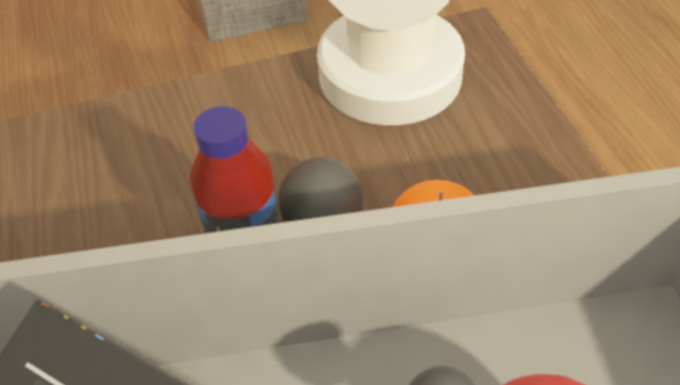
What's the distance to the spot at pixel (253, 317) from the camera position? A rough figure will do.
480 millimetres
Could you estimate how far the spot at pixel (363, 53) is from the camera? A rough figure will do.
622 millimetres
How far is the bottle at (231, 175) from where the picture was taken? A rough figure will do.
459 millimetres
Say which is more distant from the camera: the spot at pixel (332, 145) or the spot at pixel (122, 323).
the spot at pixel (332, 145)
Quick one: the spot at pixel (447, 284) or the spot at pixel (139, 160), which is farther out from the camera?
the spot at pixel (139, 160)
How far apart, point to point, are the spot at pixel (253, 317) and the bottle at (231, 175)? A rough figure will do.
90 millimetres
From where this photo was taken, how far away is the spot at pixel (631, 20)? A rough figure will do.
1762 millimetres
